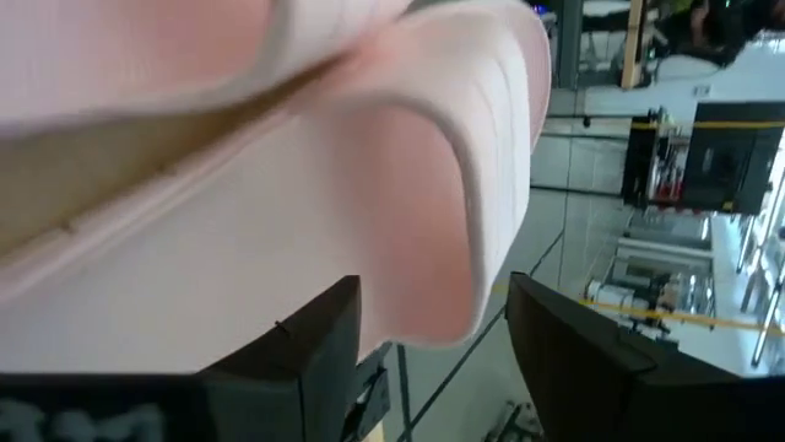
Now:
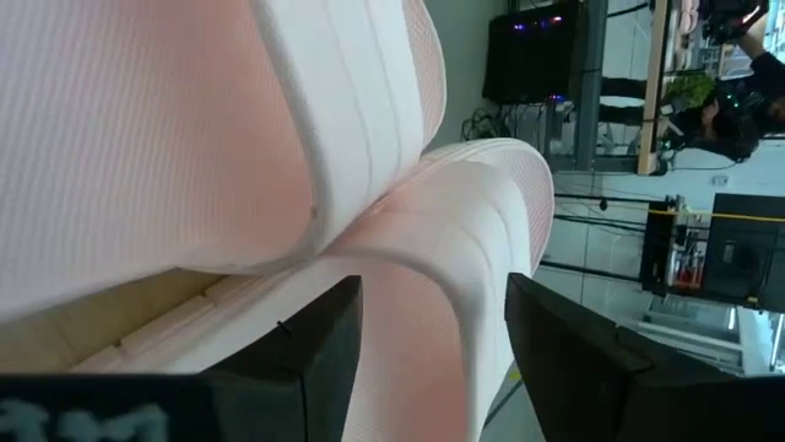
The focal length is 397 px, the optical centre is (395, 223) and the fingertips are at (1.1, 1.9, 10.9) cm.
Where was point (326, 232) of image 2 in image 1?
[284, 53]
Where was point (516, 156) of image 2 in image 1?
[515, 14]
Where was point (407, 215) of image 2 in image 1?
[397, 59]
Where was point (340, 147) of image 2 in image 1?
out of view
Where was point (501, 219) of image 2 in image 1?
[501, 70]
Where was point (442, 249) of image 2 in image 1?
[440, 90]
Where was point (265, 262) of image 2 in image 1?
[211, 88]
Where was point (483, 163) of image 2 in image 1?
[481, 14]
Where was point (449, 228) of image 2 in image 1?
[448, 71]
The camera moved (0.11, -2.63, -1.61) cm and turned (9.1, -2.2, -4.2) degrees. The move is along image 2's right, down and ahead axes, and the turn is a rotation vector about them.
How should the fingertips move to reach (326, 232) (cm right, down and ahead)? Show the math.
Same point in image 1: (284, 53)
Lens distortion: small
With the camera's turn undone = (284, 53) rotated by (-9.1, 2.2, 4.2) degrees = (315, 118)
Disparity in y = 118 - 232 = -114 px
Pixels from centre = 118 - 223 = -105 px
Depth = (focal length * move down - pixels from centre * move ahead) / disparity = (397 * (-2.63) - (-105) * (-1.61)) / (-114) = (-1044.11 - 169.05) / (-114) = -1213.16 / (-114) = 10.6 cm
Right of the camera = (x - centre x) * depth / focal length = (326 - 395) * 10.6 / 397 = -1.8 cm
Down from the camera = (y - centre y) * depth / focal length = (232 - 223) * 10.6 / 397 = 0.2 cm
From the fingertips = (right, down, depth) - fingertips = (-1.8, 0.2, 10.6) - (1.1, 1.9, 10.9) = (-2.9, -1.7, -0.3) cm
Would closing now pinch that exact spot? maybe
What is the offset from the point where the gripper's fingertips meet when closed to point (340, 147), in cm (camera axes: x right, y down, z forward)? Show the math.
Same point in image 1: out of view, so can't triangulate
Depth ≈ 9.2 cm
Right of the camera = (x - centre x) * depth / focal length = (340 - 395) * 9.2 / 397 = -1.3 cm
Down from the camera = (y - centre y) * depth / focal length = (147 - 223) * 9.2 / 397 = -1.8 cm
From the fingertips = (right, down, depth) - fingertips = (-1.3, -1.8, 9.2) - (1.1, 1.9, 10.9) = (-2.4, -3.7, -1.7) cm
Would closing now pinch that exact spot? no
